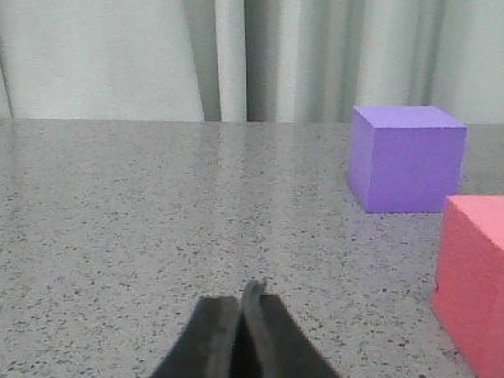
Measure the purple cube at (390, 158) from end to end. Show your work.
Actual span ≈ 8.0 cm
Opposite edges: (348, 158), (461, 158)
Apparent span = 461 - 348 = 113 px
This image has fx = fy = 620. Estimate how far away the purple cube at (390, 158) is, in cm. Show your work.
Distance from the camera = focal length · actual span / apparent span = 620 · 8.0 / 113 = 43.9 cm
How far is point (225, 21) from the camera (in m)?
0.618
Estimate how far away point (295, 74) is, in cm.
64.2
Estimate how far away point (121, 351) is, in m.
0.273
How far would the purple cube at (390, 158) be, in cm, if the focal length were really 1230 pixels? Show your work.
Distance from the camera = focal length · actual span / apparent span = 1230 · 8.0 / 113 = 87.1 cm
